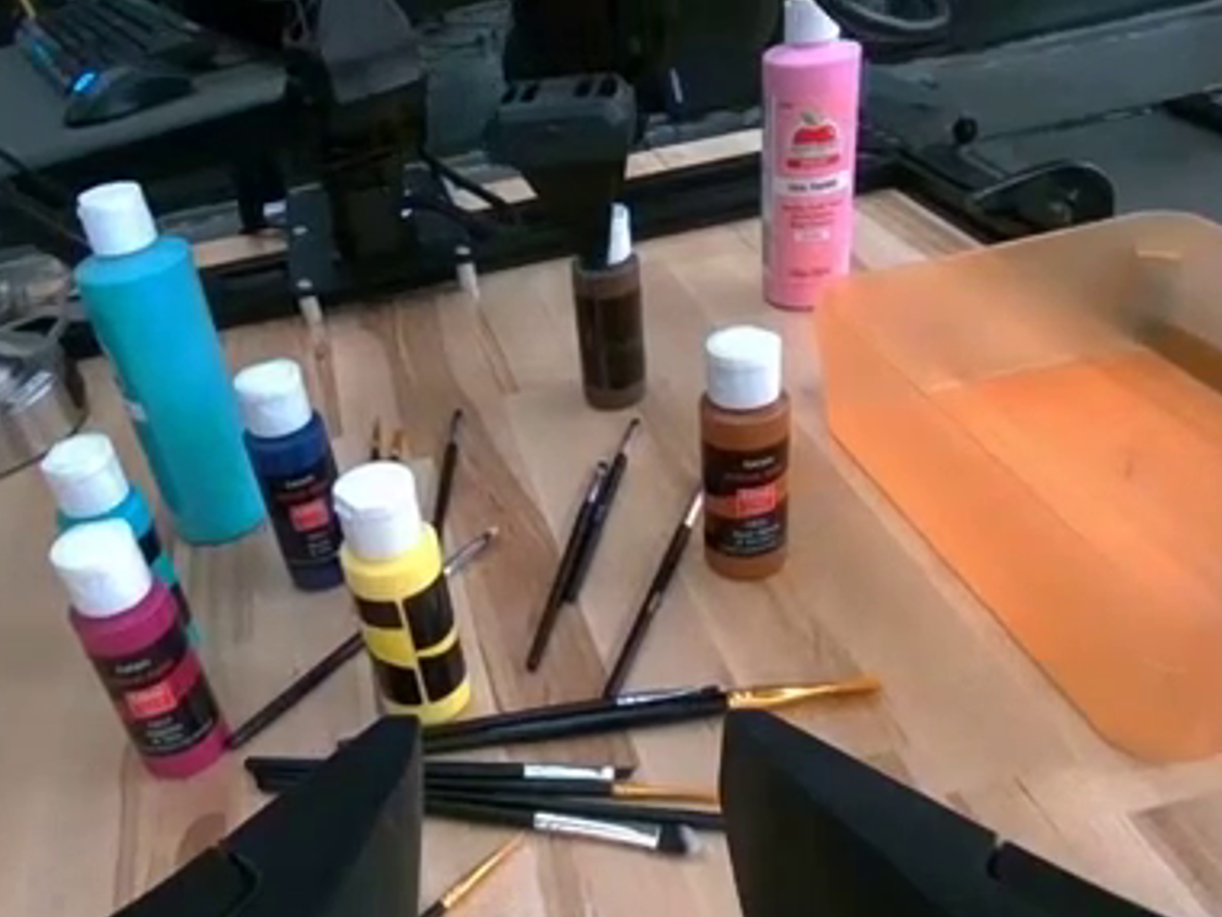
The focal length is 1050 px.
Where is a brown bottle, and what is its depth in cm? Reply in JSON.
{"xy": [744, 407], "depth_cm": 38.2}
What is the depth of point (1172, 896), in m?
0.294
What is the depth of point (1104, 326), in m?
0.512
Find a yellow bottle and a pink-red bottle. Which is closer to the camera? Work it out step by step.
Yellow bottle: pixel (387, 535), depth ~ 33.9 cm
Pink-red bottle: pixel (815, 59), depth ~ 52.6 cm
Depths: 33.9 < 52.6
Closer: yellow bottle
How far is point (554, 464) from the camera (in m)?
0.516
